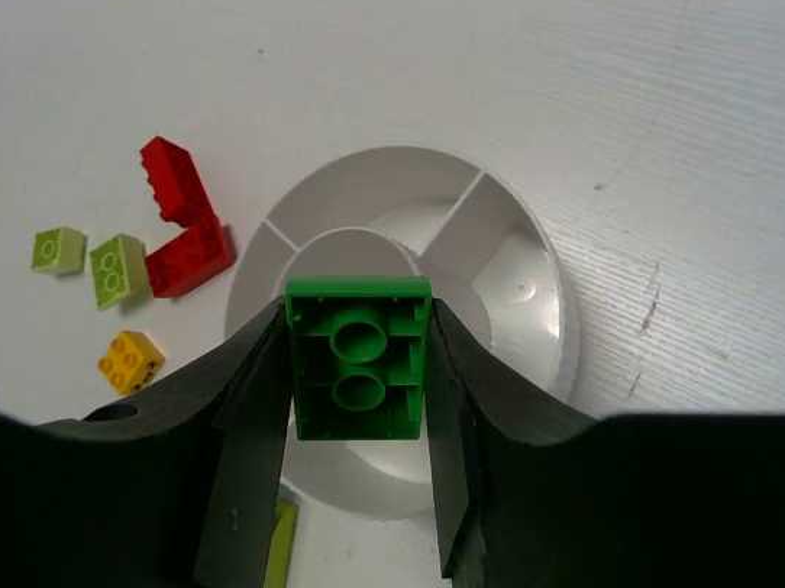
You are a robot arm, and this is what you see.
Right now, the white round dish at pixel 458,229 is 0.099 metres from the gripper tips.
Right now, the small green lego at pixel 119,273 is 0.306 metres from the gripper tips.
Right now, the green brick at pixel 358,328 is 0.010 metres from the gripper tips.
